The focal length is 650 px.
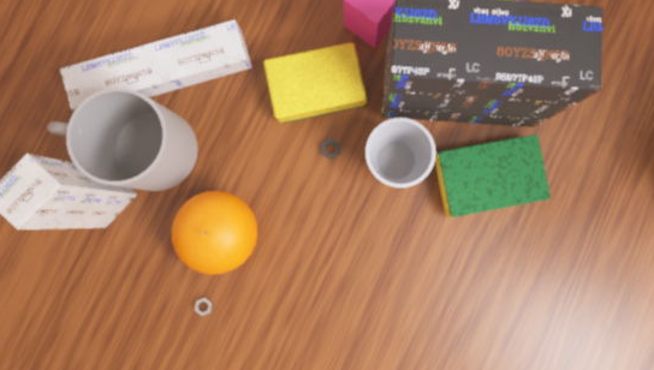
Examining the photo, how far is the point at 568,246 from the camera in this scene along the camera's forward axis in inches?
26.80

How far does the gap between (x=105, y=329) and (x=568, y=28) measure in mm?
538

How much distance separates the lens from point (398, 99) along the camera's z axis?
588 mm

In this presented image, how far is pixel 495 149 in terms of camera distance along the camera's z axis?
0.65 metres

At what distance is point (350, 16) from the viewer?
654 mm

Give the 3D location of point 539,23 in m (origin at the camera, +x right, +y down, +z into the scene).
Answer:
(0.167, -0.127, 0.494)

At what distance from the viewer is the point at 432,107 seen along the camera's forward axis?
617mm

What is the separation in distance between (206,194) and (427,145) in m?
0.22

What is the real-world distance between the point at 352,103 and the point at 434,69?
0.602 ft

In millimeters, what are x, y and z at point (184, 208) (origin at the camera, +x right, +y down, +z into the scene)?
(-136, 22, 642)

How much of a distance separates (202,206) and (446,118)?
0.859 feet

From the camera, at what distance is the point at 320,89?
663mm

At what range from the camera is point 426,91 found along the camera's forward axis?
54.6 cm

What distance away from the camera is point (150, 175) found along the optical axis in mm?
607

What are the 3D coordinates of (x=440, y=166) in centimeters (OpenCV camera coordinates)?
(11.7, -1.9, 66.0)

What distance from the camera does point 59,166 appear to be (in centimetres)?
57.2

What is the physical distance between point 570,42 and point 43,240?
55.6 cm
